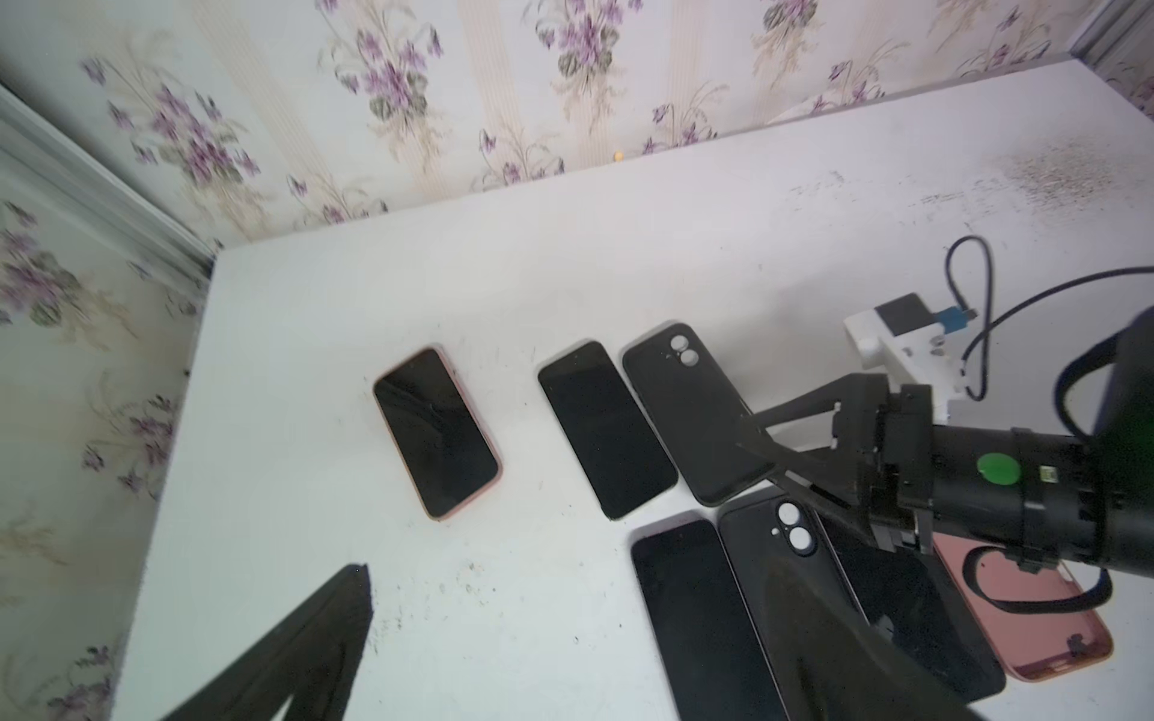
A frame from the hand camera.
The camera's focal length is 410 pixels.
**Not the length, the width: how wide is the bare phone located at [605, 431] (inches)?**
2.7 inches

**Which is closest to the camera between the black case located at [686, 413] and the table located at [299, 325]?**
the black case

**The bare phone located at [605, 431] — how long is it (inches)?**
5.7 inches

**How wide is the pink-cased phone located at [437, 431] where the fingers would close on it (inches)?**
2.8 inches

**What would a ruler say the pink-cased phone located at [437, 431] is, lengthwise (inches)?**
5.8 inches

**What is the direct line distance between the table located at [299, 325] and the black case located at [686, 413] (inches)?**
16.7 inches

